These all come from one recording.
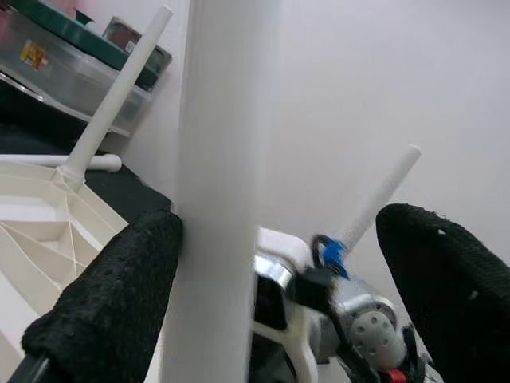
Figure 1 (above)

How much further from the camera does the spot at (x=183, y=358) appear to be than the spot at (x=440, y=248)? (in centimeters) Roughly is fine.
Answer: 3
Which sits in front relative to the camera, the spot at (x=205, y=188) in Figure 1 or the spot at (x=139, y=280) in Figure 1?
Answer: spot at (x=139, y=280) in Figure 1
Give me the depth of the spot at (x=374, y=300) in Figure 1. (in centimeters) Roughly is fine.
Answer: 26
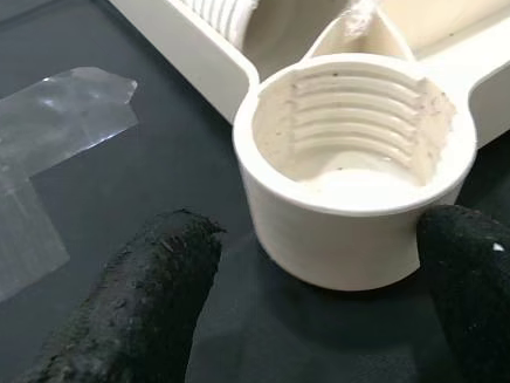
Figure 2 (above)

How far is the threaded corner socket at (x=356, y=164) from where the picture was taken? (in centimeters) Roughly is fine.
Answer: 15
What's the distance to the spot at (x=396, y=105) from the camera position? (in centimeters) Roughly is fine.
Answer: 13
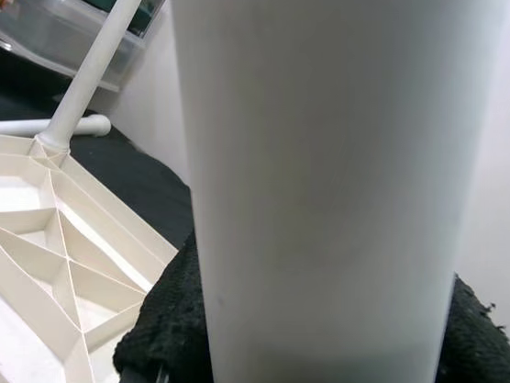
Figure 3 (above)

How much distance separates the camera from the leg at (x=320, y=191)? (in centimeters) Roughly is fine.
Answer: 5
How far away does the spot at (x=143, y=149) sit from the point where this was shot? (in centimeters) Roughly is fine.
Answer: 94
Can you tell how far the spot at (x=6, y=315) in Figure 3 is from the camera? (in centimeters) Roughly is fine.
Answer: 33
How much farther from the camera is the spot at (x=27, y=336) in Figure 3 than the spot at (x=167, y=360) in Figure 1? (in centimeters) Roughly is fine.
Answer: 21
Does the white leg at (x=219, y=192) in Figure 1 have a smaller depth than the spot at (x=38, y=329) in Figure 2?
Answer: yep
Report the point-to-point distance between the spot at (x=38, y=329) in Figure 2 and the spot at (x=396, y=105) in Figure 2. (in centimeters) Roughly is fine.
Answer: 12
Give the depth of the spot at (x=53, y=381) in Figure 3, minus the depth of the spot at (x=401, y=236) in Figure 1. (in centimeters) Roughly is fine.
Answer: 21
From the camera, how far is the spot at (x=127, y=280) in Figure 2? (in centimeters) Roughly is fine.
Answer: 7
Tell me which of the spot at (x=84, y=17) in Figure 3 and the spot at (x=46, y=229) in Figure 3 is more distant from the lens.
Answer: spot at (x=84, y=17) in Figure 3
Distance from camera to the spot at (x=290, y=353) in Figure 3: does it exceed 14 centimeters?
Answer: nope
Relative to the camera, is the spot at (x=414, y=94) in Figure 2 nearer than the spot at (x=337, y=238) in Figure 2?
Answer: nope
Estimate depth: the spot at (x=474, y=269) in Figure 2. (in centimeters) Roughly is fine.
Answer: 8
